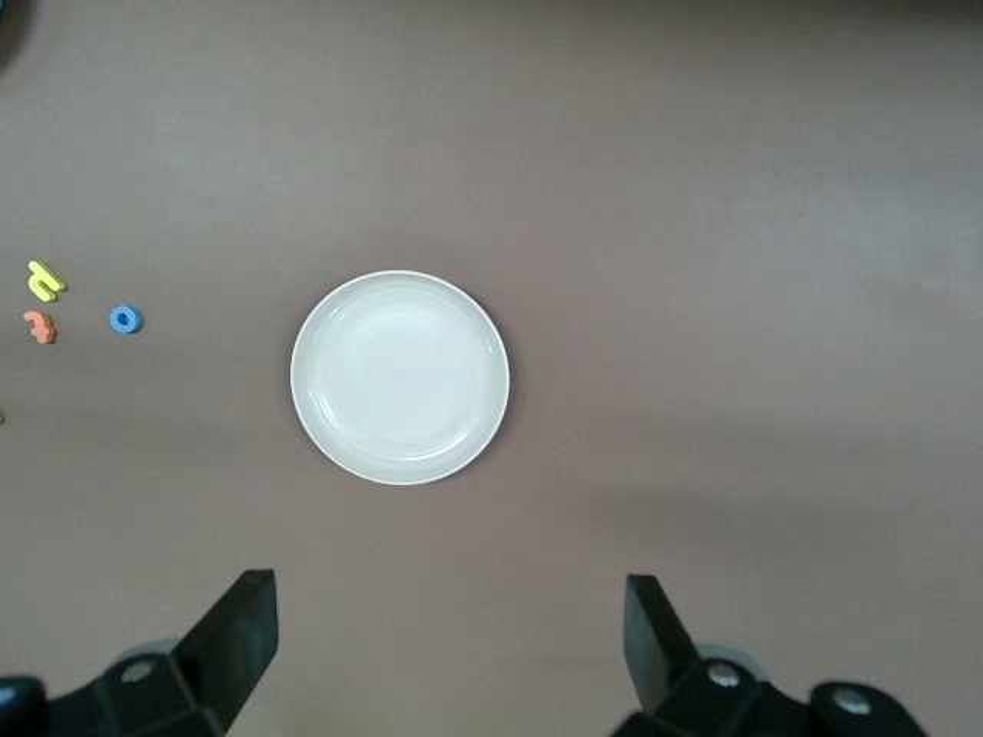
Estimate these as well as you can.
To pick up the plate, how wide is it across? 19.9 cm
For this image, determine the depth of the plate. 55.3 cm
